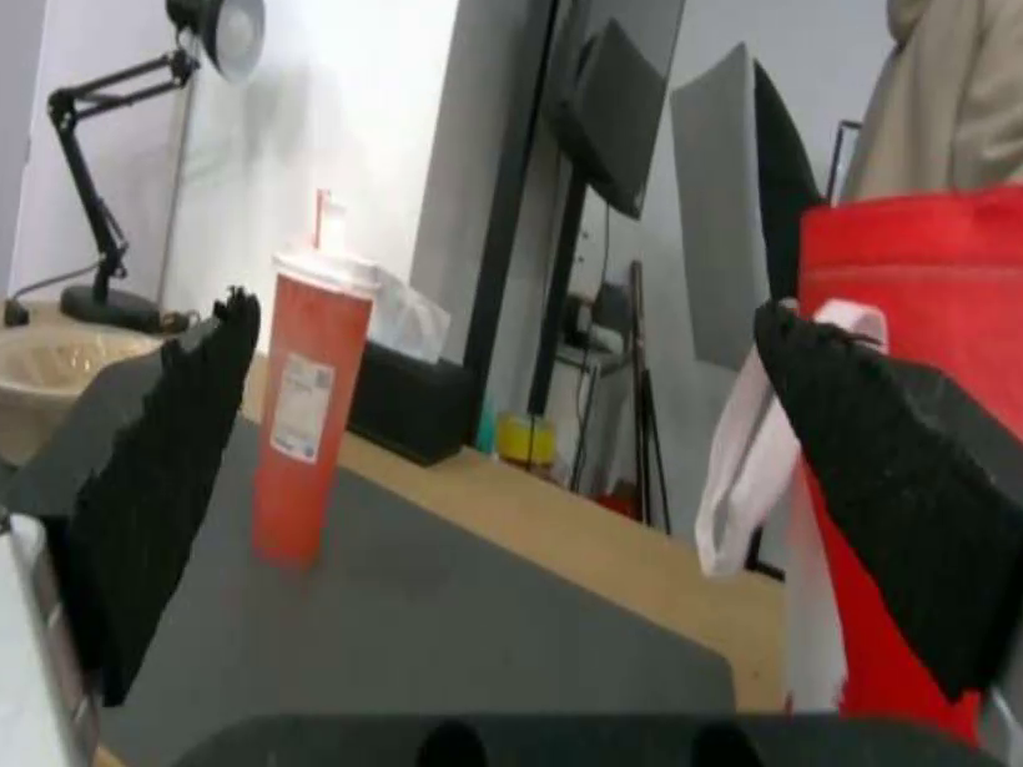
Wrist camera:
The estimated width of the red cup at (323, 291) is 2.5 inches.
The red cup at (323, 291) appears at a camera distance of 17.9 inches.
